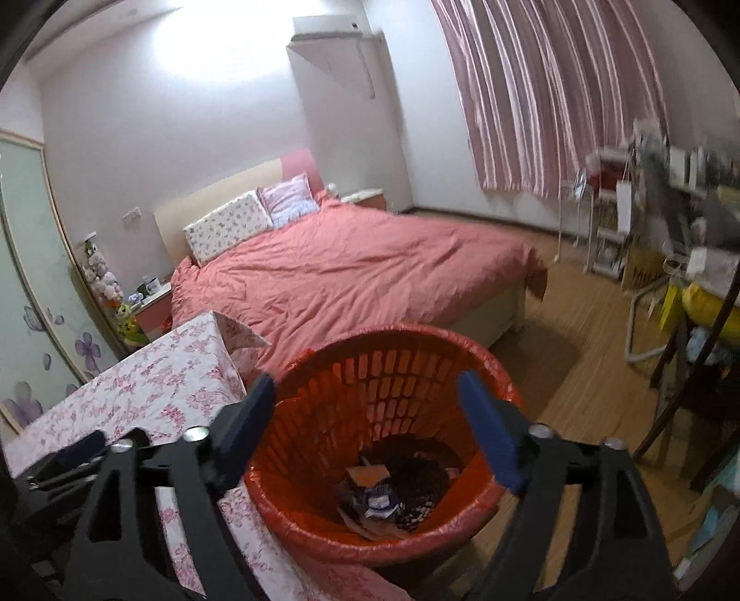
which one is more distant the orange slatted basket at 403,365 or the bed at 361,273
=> the bed
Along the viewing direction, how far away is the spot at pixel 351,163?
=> approximately 267 centimetres
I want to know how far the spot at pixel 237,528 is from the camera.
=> approximately 16 centimetres
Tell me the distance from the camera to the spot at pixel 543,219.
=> approximately 207 centimetres
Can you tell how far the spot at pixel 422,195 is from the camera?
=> approximately 307 centimetres
